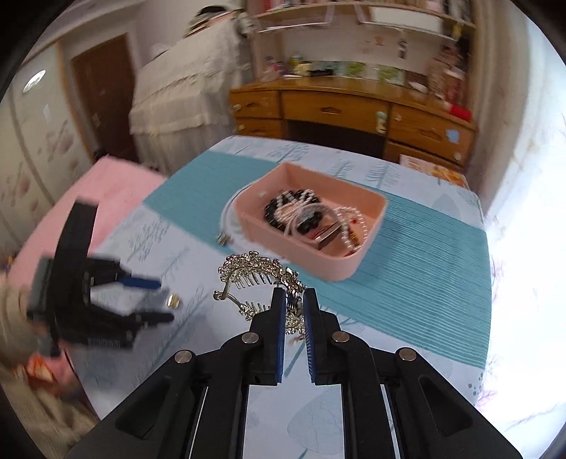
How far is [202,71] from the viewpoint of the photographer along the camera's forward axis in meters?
0.931

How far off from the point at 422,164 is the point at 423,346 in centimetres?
62.5

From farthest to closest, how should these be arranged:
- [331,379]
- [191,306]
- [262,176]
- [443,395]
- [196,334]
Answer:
[262,176]
[191,306]
[196,334]
[331,379]
[443,395]

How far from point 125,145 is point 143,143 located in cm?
36.0

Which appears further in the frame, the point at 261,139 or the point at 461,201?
the point at 261,139

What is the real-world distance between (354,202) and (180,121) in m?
1.426

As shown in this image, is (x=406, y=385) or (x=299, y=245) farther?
(x=299, y=245)

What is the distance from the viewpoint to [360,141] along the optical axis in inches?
33.56

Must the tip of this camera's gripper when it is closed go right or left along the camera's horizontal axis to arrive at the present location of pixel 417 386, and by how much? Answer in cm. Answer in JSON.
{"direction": "right", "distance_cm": 3.9}

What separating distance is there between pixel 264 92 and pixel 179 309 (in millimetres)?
1039

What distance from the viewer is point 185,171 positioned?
48.2 cm

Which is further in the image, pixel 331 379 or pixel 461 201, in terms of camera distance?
pixel 461 201

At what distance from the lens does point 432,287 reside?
0.232 meters

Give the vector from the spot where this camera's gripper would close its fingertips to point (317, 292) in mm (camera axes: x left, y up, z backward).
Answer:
(-29, -21, -119)

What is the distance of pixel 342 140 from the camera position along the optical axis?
901 millimetres

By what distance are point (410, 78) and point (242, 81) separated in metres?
1.004

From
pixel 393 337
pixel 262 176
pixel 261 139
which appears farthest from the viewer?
pixel 261 139

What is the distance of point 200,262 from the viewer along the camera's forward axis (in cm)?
29.4

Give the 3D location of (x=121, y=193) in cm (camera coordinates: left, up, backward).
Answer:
(77.4, 22.8, -73.7)

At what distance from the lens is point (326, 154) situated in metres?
0.457

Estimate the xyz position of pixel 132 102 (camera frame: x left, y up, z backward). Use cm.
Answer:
(164.2, 145.4, -141.3)

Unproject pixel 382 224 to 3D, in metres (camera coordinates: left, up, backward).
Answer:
(-0.137, 0.029, -0.308)

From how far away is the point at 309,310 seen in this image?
97 mm

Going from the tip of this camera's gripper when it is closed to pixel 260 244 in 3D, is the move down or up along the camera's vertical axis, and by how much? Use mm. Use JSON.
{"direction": "up", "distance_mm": 35}

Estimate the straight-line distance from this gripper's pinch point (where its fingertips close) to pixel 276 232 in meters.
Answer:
0.134

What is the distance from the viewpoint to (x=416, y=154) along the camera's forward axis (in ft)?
2.365

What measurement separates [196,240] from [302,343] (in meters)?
0.226
